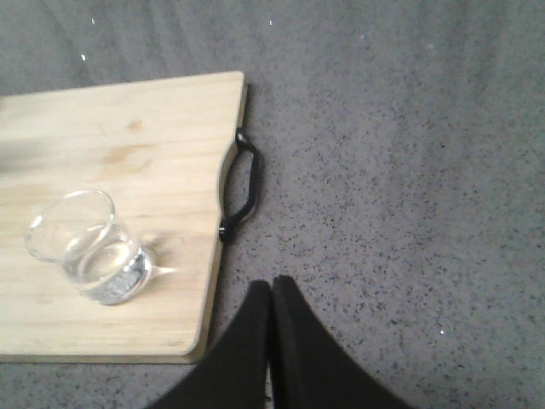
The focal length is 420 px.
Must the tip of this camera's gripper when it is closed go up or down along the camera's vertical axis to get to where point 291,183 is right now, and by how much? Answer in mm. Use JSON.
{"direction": "up", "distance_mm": 41}

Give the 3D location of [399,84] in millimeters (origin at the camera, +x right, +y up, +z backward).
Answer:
(113, 101, -382)

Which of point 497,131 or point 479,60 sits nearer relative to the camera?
point 497,131

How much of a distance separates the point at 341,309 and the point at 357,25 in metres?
0.330

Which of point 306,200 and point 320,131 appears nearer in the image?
point 306,200

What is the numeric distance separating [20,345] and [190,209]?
13.2 centimetres

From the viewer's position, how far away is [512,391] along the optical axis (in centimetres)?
21.5

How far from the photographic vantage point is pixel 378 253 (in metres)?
0.276

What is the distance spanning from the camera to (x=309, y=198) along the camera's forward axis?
12.41 inches

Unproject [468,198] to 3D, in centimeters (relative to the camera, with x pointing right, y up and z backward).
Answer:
(13.5, -0.2, -29.3)

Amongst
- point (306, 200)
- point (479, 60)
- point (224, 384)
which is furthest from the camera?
point (479, 60)

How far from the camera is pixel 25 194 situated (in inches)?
13.49

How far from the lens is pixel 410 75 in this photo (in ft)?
1.274

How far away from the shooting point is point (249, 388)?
66mm

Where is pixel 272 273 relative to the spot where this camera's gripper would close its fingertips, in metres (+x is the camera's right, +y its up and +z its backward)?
(-0.003, -0.020, -0.163)

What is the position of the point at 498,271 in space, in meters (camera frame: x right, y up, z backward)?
(0.136, -0.046, -0.256)

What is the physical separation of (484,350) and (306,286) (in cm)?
10.5

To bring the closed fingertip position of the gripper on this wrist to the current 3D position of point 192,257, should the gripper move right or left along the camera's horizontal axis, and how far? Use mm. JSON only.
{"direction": "left", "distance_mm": 55}

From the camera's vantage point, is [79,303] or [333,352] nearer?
[333,352]

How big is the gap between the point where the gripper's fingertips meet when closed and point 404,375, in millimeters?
146

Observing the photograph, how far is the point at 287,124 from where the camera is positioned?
1.222 ft

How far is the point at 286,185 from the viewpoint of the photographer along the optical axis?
1.074 ft

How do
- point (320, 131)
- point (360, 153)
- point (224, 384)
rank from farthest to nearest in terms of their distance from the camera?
point (320, 131)
point (360, 153)
point (224, 384)

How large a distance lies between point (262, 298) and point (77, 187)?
0.942ft

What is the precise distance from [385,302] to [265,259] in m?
0.084

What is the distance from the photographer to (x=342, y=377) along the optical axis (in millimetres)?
69

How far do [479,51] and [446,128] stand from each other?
111mm
